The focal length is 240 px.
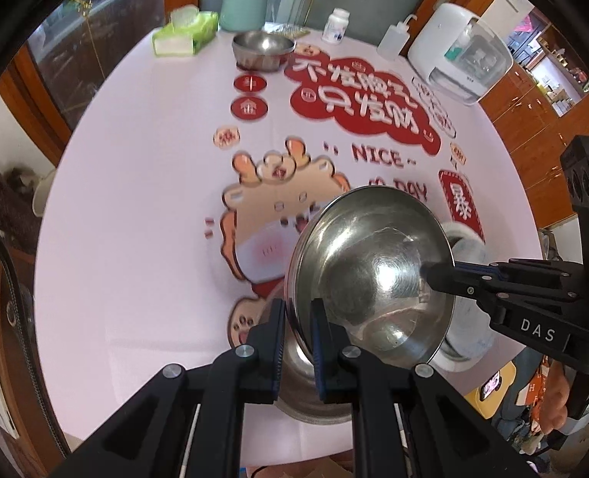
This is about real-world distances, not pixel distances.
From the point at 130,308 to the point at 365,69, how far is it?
24.55 inches

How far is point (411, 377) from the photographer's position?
0.063 meters

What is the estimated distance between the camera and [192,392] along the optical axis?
0.061m

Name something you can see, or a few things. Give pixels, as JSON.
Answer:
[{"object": "small steel bowl", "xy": [262, 50]}, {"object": "teal jar", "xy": [243, 5]}, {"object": "white appliance", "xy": [460, 55]}, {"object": "pill bottle", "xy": [335, 25]}, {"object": "squeeze bottle", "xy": [394, 40]}, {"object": "green tissue pack", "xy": [185, 34]}]

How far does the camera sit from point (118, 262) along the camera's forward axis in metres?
0.209

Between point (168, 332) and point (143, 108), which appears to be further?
point (143, 108)

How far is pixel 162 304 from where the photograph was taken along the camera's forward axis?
210 mm

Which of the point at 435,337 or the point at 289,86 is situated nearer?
the point at 435,337

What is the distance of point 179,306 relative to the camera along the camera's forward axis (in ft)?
0.700

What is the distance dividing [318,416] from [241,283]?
0.493ft

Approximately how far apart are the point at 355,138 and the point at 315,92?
0.382ft

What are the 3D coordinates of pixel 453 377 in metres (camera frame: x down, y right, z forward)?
(0.209, 0.244, 0.251)

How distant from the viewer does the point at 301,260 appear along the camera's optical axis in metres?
0.115

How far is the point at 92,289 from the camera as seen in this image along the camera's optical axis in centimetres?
19.1

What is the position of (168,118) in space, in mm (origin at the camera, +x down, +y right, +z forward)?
(-176, -182, 276)

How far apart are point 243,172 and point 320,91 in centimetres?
22.4

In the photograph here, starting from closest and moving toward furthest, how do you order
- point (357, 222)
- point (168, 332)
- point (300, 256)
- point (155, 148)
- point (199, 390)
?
point (199, 390), point (300, 256), point (357, 222), point (168, 332), point (155, 148)

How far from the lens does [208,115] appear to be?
0.954 feet
